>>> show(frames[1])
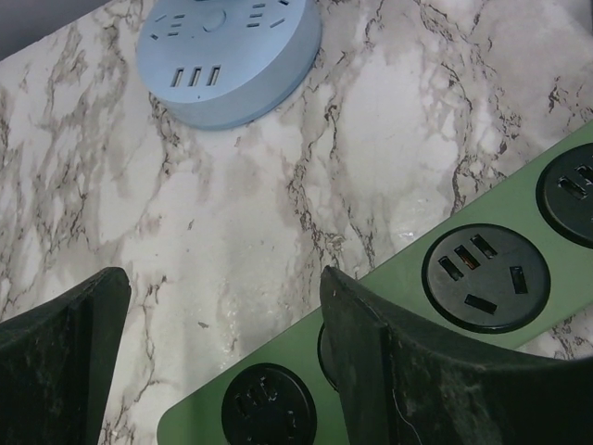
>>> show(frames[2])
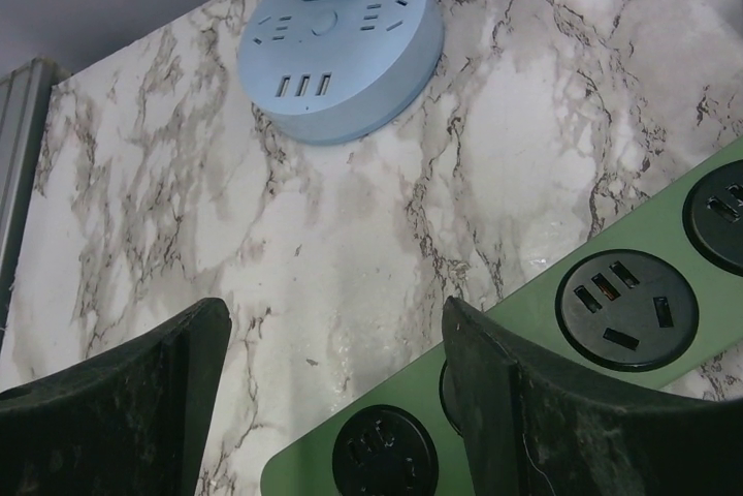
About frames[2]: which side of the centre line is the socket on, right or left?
right
